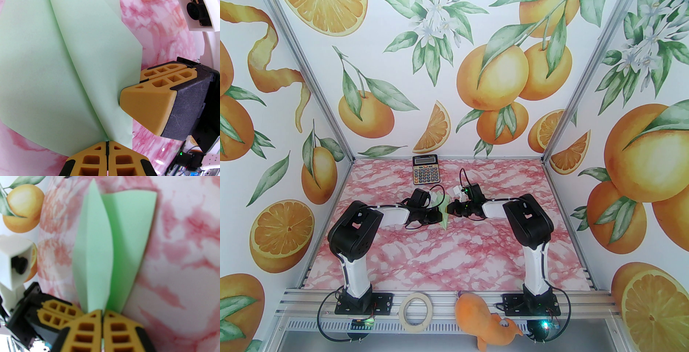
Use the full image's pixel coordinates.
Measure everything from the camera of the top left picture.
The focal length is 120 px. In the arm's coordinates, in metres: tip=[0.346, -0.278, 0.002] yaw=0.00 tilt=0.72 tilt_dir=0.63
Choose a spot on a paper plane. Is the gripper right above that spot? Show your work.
Paper plane: pixel (51, 77)
Going straight down, the gripper lands at: (100, 142)
Error right in the image ≈ -0.037 m
Error up in the image ≈ 0.054 m
Image right, in the arm's axes = (cos(yaw), sin(yaw)) = (cos(0.00), sin(0.00)) = (1.000, 0.000)
Image up, in the arm's axes = (-sin(yaw), cos(yaw)) = (0.000, 1.000)
Move = error right × image right + error up × image up = -0.037 × (1.000, 0.000) + 0.054 × (0.000, 1.000) = (-0.037, 0.054) m
Target = tip + move = (0.346, -0.278) + (-0.037, 0.054) = (0.309, -0.224) m
Distance to move = √((-0.037)² + 0.054²) = 0.065 m
Lined up (within 0.02 m)? 0.065 ≥ 0.02, so no
